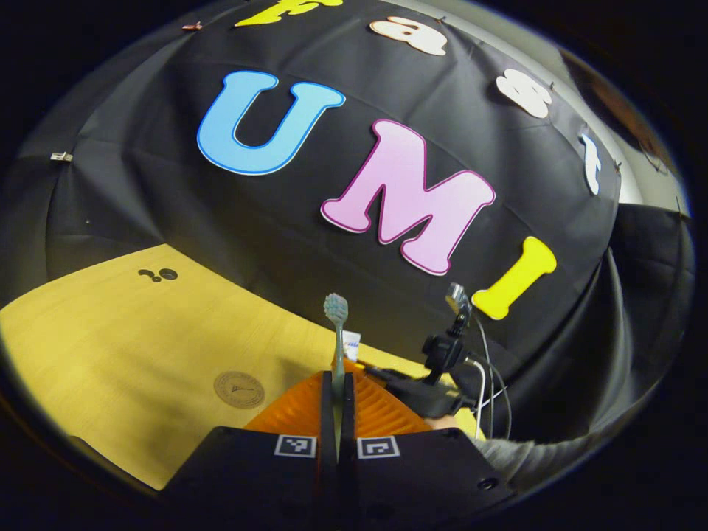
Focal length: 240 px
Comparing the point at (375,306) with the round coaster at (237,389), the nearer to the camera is the round coaster at (237,389).
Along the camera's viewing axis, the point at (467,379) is 0.742 m out.
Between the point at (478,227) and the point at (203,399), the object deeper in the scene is the point at (478,227).
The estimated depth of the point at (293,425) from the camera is 0.075 m.
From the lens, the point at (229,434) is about 0.054 m away.
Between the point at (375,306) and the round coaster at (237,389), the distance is 0.415 m.
